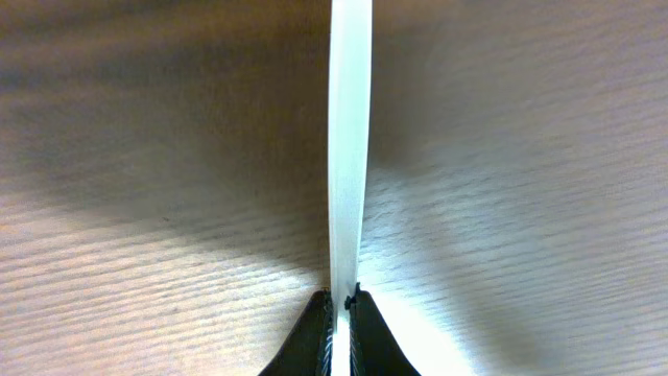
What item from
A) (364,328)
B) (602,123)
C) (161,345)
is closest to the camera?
(364,328)

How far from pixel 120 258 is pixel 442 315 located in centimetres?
10.9

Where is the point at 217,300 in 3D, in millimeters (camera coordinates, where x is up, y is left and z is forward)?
(-36, 39, 110)

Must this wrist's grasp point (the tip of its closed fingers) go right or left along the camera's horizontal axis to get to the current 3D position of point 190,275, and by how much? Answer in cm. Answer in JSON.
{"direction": "left", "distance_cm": 4.4}

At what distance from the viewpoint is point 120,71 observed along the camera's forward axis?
75 mm

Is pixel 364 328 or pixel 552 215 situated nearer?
pixel 364 328

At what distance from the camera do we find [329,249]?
0.342 ft

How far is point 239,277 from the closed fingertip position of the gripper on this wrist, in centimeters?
3.2

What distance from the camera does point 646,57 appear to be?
0.086 m

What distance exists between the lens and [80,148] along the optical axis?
0.082m

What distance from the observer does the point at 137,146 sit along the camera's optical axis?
0.273ft

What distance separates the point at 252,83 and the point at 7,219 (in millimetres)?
76

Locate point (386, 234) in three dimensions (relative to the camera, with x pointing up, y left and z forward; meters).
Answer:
(-0.014, -0.015, 0.104)

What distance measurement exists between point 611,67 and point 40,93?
5.41 inches

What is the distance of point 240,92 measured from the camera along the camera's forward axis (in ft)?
0.260

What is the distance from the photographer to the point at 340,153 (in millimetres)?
89

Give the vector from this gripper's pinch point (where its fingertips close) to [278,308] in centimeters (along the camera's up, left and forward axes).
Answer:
(-0.7, 1.9, 1.9)

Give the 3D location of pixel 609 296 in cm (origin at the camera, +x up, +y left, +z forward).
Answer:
(-4.2, -10.6, 13.0)

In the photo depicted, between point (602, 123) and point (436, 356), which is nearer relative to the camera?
point (602, 123)

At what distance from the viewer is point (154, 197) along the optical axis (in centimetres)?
9.0

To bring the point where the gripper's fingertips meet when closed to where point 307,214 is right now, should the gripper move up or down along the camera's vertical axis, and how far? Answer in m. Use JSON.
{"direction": "up", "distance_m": 0.026}

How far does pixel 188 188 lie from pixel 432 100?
0.222 ft

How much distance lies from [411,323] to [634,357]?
0.117 metres

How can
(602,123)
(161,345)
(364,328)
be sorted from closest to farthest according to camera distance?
(364,328) → (602,123) → (161,345)

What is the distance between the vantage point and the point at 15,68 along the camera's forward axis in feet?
0.237

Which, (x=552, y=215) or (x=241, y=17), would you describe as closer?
(x=241, y=17)

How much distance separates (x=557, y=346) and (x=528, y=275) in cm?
5.1
